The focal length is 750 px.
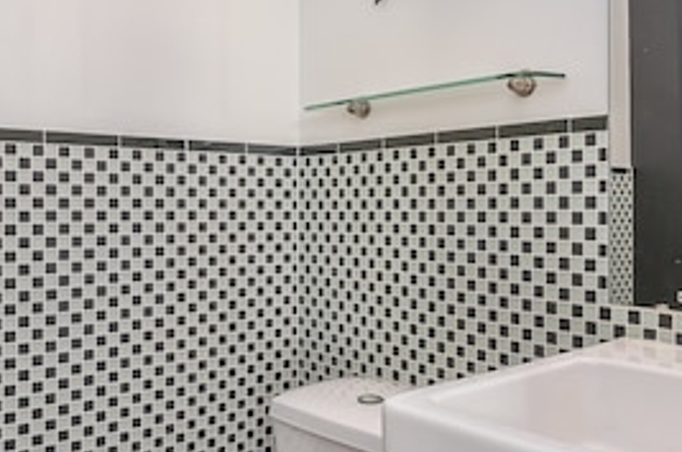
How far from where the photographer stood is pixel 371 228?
1.60 meters

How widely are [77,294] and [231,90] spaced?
0.57 metres

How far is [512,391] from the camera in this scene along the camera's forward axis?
103 centimetres

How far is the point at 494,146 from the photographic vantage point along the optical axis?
54.4 inches

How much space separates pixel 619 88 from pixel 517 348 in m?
0.49

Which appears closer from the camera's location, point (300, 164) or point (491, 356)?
point (491, 356)

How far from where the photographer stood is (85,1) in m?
1.47

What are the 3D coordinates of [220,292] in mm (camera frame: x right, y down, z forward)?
(-263, 145, 1640)

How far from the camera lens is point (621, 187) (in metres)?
1.23

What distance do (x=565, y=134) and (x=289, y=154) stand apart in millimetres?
699

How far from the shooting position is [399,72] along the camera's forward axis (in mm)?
1587

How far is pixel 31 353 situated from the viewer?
4.56 ft

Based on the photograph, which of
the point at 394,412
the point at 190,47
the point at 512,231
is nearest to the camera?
the point at 394,412

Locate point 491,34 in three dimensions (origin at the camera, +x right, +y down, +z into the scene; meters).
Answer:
(0.29, -0.37, 1.41)

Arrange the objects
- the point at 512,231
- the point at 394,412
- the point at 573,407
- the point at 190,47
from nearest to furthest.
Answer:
the point at 394,412 < the point at 573,407 < the point at 512,231 < the point at 190,47

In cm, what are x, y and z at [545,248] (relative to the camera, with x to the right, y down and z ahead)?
(36, 4, 131)

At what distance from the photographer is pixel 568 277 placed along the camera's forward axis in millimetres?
1280

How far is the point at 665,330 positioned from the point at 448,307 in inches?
16.2

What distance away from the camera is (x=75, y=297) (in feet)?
4.71

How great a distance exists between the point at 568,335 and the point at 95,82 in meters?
1.02

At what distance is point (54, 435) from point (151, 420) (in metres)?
0.20

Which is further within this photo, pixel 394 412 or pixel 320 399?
pixel 320 399
